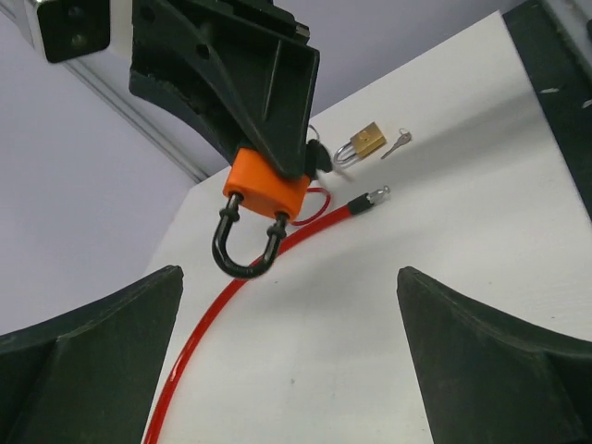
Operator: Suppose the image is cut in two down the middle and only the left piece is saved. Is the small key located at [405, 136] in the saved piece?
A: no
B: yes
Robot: A: no
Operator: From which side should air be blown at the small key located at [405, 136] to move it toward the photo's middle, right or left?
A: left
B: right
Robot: B: right
